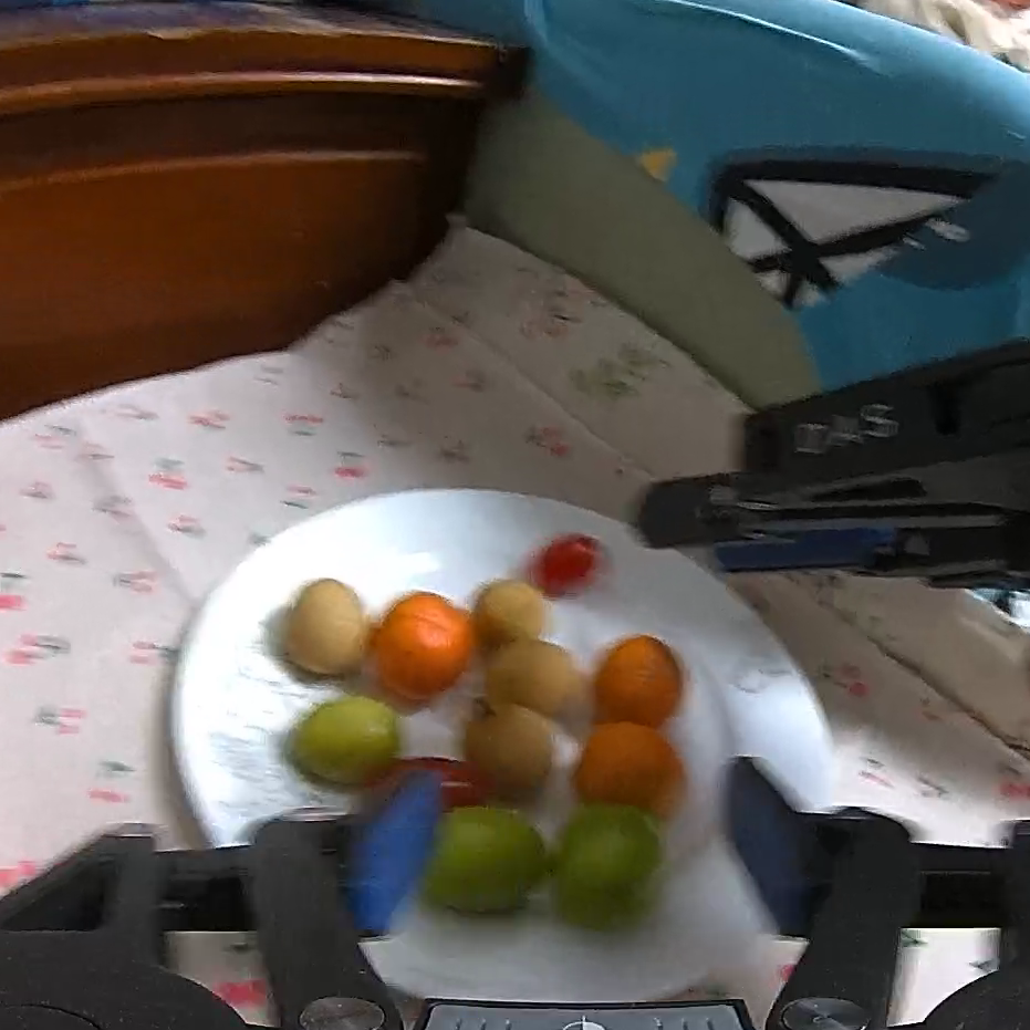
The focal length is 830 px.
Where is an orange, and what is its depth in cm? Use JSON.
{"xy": [630, 765], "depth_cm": 21.8}
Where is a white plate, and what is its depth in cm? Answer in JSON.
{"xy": [446, 540], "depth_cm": 30.2}
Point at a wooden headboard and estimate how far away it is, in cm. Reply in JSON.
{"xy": [52, 206], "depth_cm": 26.7}
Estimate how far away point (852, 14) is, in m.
0.235
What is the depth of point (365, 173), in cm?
35.3
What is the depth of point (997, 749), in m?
0.272
